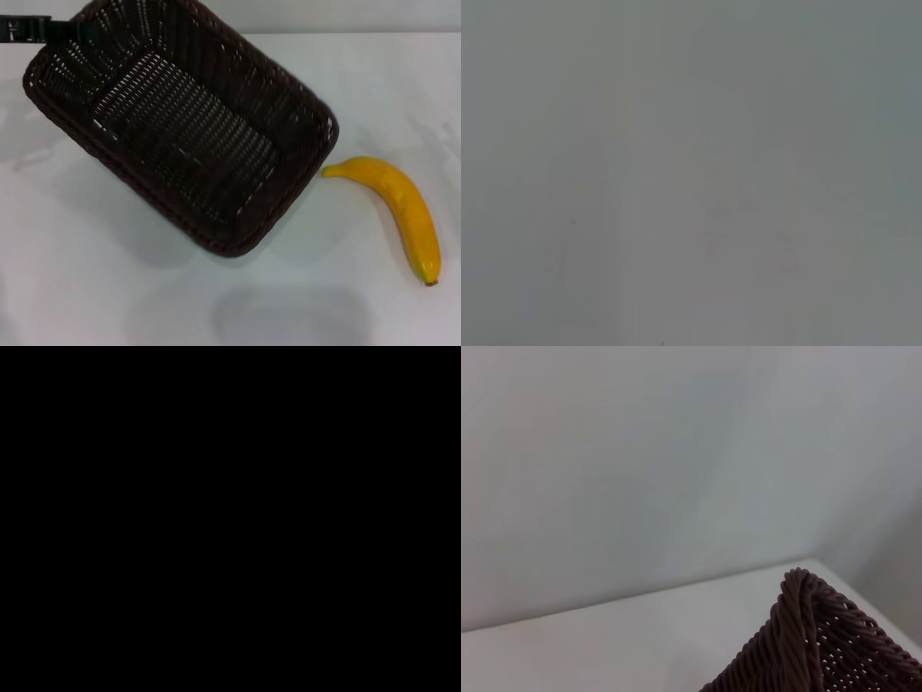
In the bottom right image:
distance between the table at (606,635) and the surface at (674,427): 225 millimetres
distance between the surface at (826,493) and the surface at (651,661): 359 millimetres
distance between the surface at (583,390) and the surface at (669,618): 304 millimetres
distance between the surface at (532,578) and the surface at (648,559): 136 millimetres
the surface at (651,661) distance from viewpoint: 459 millimetres
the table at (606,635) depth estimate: 459 millimetres
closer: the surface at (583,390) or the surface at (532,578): the surface at (583,390)
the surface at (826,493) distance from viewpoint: 647 millimetres
